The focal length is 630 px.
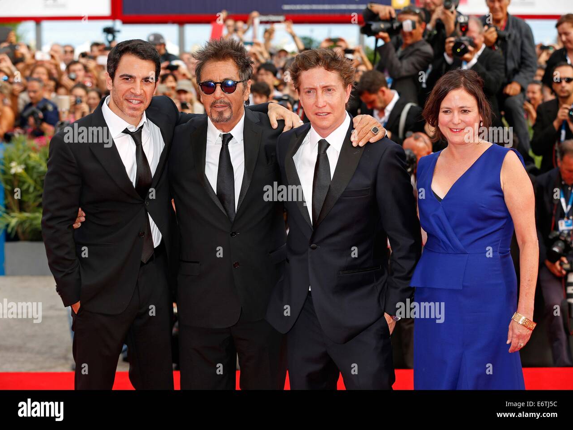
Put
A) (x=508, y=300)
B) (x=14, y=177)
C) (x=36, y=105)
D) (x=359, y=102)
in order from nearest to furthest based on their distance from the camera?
(x=508, y=300) < (x=359, y=102) < (x=14, y=177) < (x=36, y=105)

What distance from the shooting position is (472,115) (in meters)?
2.74

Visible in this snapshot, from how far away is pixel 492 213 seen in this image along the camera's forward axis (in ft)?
8.83

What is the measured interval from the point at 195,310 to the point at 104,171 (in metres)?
0.78

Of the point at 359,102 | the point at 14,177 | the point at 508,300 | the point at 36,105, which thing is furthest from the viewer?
the point at 36,105

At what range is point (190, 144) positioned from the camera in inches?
121

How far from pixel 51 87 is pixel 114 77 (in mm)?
7142

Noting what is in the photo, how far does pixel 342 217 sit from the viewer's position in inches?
108

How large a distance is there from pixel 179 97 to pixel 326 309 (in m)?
5.86

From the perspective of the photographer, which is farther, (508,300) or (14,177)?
(14,177)

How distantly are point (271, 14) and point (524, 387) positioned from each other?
1640cm

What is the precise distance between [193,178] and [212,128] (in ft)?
0.89

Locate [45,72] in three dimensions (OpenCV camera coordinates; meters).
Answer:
(-3.64, -2.16, 9.55)

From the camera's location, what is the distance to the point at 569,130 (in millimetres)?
5496

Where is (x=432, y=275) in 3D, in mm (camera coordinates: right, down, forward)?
(634, 265, 2749)

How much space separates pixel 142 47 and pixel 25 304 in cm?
450

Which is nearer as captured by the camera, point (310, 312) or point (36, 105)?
point (310, 312)

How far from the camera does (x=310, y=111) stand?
2777mm

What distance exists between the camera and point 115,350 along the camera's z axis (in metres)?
3.04

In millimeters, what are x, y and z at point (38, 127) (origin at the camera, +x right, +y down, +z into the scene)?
(-3265, -1147, 8334)

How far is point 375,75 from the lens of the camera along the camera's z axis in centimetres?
535

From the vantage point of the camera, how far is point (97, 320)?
3.02 metres

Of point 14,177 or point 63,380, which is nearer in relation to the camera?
point 63,380
